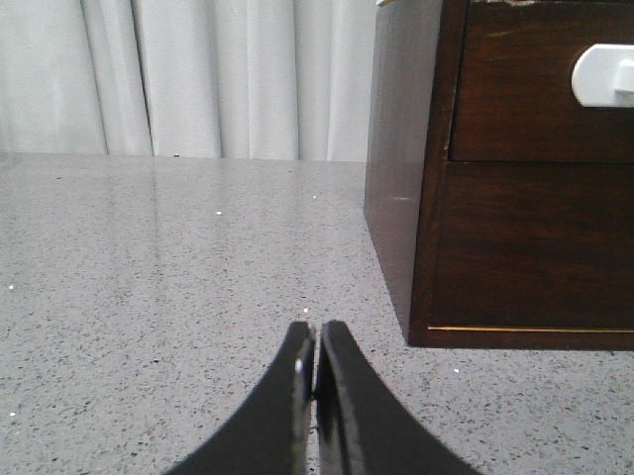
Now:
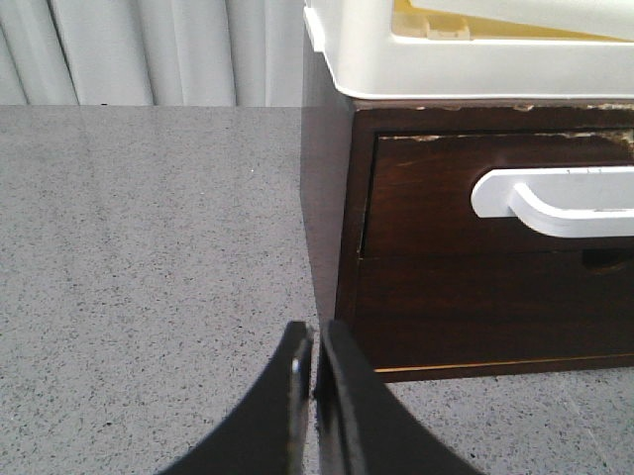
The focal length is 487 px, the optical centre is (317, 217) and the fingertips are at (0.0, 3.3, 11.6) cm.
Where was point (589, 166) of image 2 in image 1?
out of view
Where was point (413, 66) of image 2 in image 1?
out of view
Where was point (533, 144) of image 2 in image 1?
out of view
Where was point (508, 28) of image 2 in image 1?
out of view
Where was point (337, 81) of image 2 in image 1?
out of view
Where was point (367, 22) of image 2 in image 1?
out of view
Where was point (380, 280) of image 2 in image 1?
[470, 193]
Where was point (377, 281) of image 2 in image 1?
[466, 194]
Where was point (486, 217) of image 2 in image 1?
[591, 106]
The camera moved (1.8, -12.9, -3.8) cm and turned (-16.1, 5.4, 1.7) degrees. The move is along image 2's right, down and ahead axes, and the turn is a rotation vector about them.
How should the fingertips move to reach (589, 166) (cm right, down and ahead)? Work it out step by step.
Same point in image 1: out of view, so can't triangulate
Depth ≈ 26.6 cm
Right of the camera ≈ 14.7 cm
Down from the camera ≈ -2.8 cm
Offset = (right, down, depth) - fingertips = (14.7, -2.8, 26.6) - (0.0, 3.3, 11.6) = (14.7, -6.1, 15.0) cm
Is that point where the fingertips would close? no
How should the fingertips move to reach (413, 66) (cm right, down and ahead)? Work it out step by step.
Same point in image 1: out of view, so can't triangulate
Depth ≈ 23.1 cm
Right of the camera = (x - centre x) · depth / focal length = (413 - 317) · 23.1 / 487 = 4.6 cm
Down from the camera = (y - centre y) · depth / focal length = (66 - 217) · 23.1 / 487 = -7.2 cm
Offset = (right, down, depth) - fingertips = (4.6, -7.2, 23.1) - (0.0, 3.3, 11.6) = (4.6, -10.5, 11.5) cm
Is that point where the fingertips would close? no
